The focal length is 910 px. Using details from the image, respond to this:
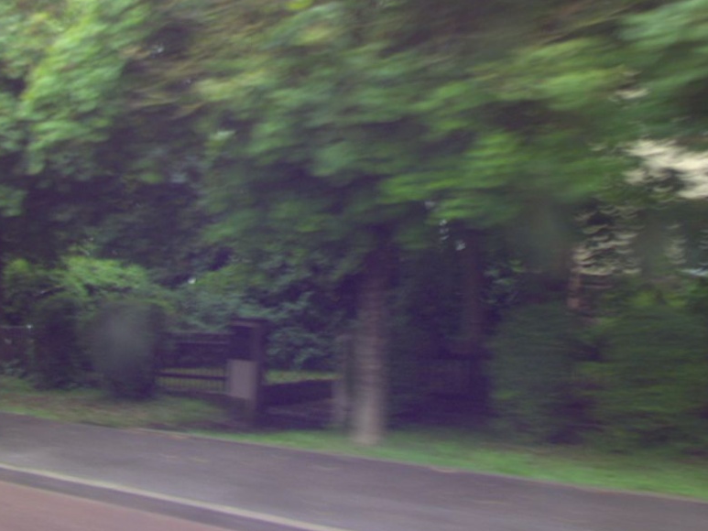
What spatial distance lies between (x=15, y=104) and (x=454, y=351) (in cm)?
621

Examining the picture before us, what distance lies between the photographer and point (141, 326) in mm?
13171

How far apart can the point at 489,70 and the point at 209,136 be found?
2.48 meters

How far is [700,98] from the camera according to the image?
5.88 metres

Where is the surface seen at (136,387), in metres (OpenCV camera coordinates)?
(-3.20, 1.74, 13.07)

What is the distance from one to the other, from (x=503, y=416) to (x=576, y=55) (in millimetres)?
6164

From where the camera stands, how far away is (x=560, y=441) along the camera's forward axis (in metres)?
9.67

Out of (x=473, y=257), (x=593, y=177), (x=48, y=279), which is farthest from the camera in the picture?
(x=48, y=279)

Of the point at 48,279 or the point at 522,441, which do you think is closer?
the point at 522,441

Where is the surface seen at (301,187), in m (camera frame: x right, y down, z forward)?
(-0.49, -0.69, 8.30)

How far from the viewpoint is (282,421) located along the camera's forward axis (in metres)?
13.1

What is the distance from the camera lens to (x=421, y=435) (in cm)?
1030

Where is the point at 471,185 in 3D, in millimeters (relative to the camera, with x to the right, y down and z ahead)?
(874, -596, 7282)

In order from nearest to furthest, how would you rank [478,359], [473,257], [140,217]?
[140,217] < [478,359] < [473,257]

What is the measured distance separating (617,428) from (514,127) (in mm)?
4369

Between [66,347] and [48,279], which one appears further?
[48,279]

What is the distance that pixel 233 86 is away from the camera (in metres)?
6.83

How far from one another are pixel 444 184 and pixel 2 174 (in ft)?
15.7

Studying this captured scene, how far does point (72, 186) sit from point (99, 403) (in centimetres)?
404

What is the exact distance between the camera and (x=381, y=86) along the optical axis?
7.25 metres

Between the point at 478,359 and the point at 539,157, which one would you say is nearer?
the point at 539,157

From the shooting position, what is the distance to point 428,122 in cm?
769

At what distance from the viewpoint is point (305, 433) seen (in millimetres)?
11905
